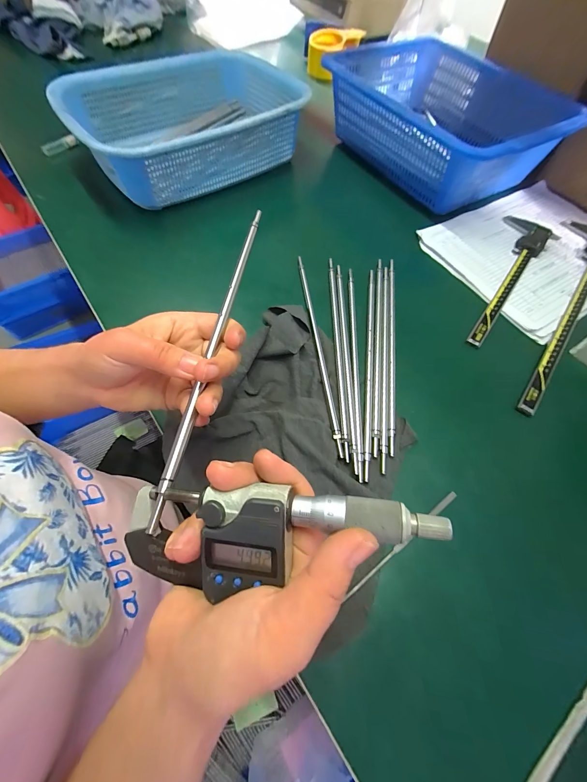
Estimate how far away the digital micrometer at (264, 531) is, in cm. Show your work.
Edge pixels: (125, 545), (452, 533)
Real size ≈ 15.5 cm
Size in the image = √((452 − 125)² + (545 − 533)²) = 327 px
Focal length ≈ 310 px
Depth = focal length × real size ÷ size in the image = 310 × 15.5 ÷ 327 = 14.7 cm
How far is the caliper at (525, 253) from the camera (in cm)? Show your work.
Edge pixels: (519, 218), (478, 347)
Real size ≈ 18.5 cm
Size in the image = √((519 − 478)² + (347 − 218)²) = 135 px
Depth = focal length × real size ÷ size in the image = 310 × 18.5 ÷ 135 = 42.5 cm
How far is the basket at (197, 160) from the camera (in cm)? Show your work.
Edge pixels: (70, 133), (311, 92)
Real size ≈ 38.3 cm
Size in the image = √((311 − 70)² + (133 − 92)²) = 244 px
Depth = focal length × real size ÷ size in the image = 310 × 38.3 ÷ 244 = 48.7 cm
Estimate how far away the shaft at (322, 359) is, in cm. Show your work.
Edge pixels: (300, 258), (342, 460)
Real size ≈ 23.8 cm
Size in the image = √((342 − 300)² + (460 − 258)²) = 206 px
Depth = focal length × real size ÷ size in the image = 310 × 23.8 ÷ 206 = 35.8 cm
